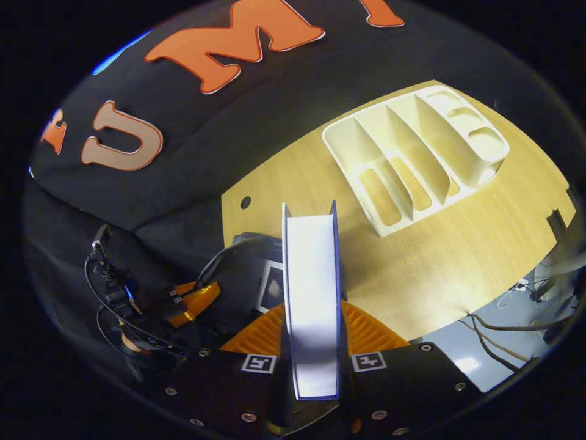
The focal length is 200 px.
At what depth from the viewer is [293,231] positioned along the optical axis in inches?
5.24

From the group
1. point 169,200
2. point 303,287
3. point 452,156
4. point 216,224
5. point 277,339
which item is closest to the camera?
point 277,339

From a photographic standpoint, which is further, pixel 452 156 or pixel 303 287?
pixel 452 156

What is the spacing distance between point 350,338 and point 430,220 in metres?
0.378

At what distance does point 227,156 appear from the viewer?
0.601 meters

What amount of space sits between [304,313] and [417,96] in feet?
1.534

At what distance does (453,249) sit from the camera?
29.7 cm

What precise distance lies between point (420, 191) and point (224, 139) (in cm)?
56.6

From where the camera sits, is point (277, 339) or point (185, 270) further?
point (185, 270)

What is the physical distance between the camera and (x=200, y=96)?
355 millimetres

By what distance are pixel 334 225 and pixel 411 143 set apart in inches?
14.72

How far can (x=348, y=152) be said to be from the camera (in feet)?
1.362

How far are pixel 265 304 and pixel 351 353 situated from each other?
1.419 feet

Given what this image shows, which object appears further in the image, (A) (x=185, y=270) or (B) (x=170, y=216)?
(A) (x=185, y=270)

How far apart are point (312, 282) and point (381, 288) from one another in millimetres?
320

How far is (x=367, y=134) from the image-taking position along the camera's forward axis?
14.06 inches

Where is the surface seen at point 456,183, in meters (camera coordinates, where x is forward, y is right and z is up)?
(0.329, 0.376, 0.100)

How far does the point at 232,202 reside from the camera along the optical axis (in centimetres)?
73.4

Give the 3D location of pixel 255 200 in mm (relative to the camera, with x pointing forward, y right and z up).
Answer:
(670, -131, 78)

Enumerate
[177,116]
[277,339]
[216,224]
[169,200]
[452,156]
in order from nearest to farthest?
[277,339] → [452,156] → [177,116] → [169,200] → [216,224]

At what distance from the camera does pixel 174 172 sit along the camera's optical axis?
0.549 meters

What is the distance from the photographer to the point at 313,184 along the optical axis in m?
0.558

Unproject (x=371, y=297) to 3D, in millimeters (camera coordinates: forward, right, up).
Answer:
(366, 167, -191)
